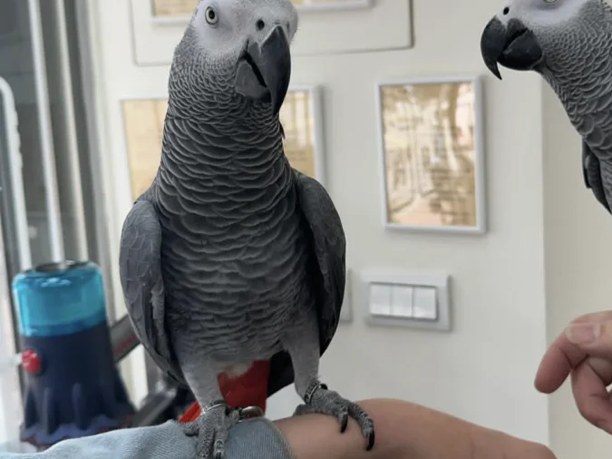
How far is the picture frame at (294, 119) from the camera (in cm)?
125.5
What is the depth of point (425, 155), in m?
1.177
